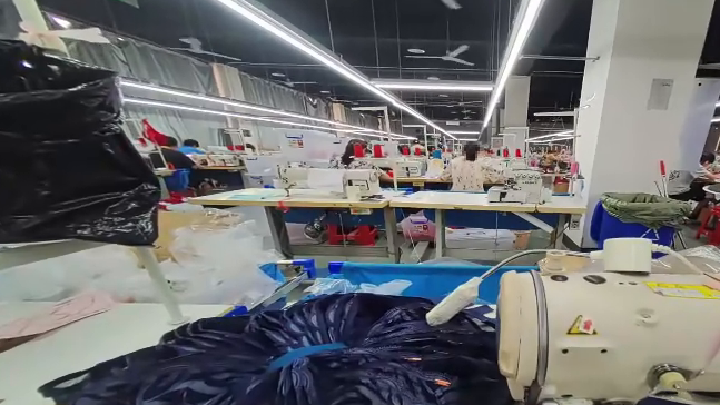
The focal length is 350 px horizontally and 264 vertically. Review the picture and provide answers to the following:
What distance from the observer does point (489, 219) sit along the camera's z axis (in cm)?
237.7

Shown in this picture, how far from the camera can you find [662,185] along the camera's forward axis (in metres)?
2.353

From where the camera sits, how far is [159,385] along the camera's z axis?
0.389 meters

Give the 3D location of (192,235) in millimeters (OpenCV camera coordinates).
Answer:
(-317, 98, 873)

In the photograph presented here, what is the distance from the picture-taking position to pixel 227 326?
482 mm

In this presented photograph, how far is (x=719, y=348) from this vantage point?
152 millimetres

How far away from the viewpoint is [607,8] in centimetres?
223.3

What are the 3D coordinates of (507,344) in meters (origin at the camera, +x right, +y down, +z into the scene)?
(0.095, 0.128, 0.211)

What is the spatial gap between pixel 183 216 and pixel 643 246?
4.064 ft

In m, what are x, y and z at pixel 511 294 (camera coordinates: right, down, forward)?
(0.101, 0.084, 0.222)

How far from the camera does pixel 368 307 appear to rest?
50.6cm

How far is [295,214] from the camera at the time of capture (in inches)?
106.93

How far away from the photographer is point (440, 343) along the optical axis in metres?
0.383
